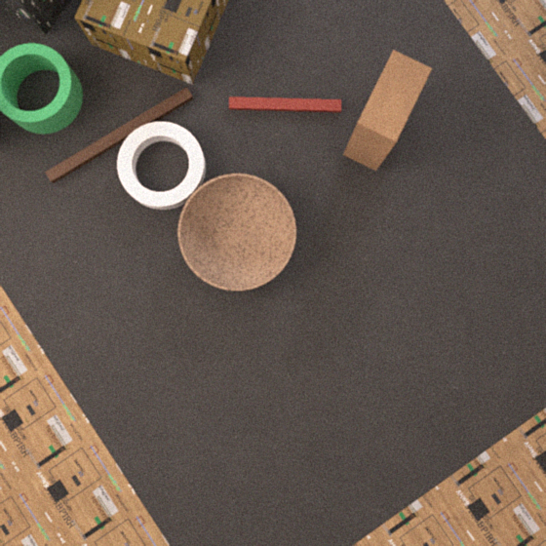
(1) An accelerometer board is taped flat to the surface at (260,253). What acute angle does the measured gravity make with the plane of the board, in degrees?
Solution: around 67°
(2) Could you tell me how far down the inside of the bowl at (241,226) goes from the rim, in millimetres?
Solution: around 41 mm
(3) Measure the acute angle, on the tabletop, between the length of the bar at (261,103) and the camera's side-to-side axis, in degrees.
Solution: around 1°
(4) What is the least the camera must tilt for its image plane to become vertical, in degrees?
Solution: around 85°
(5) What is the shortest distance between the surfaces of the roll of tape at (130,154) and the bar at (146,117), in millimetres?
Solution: around 4 mm
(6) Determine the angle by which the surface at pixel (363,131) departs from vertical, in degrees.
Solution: around 1°
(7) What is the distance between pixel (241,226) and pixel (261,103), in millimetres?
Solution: around 169 mm
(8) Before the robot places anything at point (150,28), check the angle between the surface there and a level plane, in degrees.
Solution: around 0°
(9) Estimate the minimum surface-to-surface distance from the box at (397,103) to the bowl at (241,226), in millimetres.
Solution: around 105 mm
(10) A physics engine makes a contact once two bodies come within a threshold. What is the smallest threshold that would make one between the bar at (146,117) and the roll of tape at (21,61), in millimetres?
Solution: around 44 mm
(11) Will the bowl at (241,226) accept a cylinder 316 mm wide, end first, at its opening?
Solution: nope
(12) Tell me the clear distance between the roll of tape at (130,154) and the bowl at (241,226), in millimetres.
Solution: around 11 mm
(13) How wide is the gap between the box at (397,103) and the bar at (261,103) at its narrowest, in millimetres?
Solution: around 29 mm
